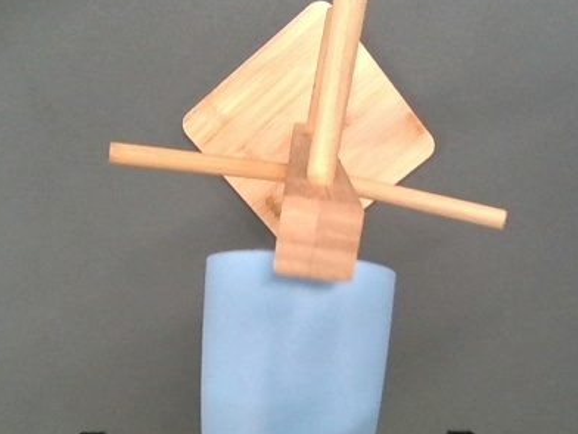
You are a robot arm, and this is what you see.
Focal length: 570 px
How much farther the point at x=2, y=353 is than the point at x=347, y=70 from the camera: 37.4 cm.
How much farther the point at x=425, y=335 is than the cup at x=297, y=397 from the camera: 34.4 cm.
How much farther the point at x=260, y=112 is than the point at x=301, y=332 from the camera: 29.0 cm.
